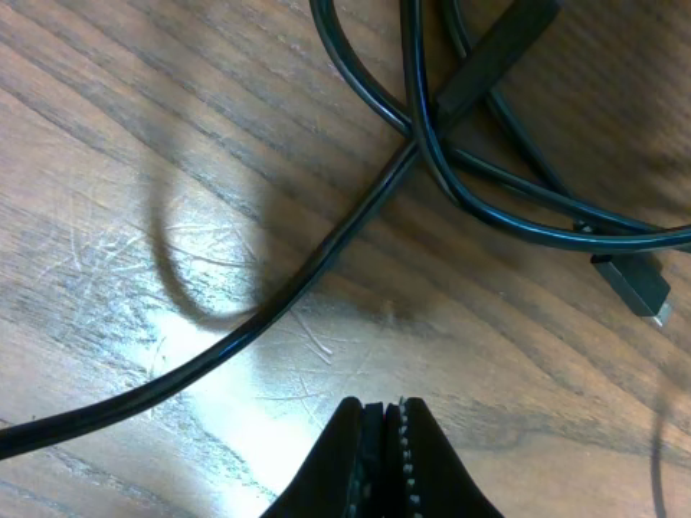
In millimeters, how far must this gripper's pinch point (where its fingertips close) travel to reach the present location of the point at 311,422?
36

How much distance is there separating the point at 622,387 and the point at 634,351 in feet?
0.037

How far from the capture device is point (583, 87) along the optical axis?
10.6 cm

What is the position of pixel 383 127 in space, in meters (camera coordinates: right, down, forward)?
(0.009, -0.030, 0.108)

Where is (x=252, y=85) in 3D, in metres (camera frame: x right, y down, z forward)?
(-0.020, -0.038, 0.105)

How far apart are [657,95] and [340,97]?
77 millimetres

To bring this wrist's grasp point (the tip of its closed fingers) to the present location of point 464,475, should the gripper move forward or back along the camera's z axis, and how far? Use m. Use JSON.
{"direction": "back", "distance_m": 0.032}

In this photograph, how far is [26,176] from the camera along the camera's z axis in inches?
4.30

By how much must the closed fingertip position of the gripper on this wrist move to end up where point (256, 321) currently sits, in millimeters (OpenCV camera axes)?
(-28, -19, 20)

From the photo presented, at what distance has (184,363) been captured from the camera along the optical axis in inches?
4.70

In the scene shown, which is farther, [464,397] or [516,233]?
[464,397]

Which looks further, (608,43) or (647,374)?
(647,374)

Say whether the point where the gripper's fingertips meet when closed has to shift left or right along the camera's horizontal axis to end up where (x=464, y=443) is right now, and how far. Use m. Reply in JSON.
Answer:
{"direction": "right", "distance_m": 0.027}

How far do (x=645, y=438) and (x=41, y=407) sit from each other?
6.53 inches

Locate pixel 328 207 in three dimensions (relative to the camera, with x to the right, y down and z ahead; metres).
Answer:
(-0.004, -0.012, 0.112)

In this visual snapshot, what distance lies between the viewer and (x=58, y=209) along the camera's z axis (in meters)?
0.111

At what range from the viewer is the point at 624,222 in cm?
10.8

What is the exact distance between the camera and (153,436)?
12.6cm

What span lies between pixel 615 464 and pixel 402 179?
10.7cm

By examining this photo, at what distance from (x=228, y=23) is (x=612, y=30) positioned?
87mm

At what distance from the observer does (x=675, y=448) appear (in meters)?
0.132

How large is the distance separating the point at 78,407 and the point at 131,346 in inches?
0.88

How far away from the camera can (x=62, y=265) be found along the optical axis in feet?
0.374

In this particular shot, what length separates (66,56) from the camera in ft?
0.340
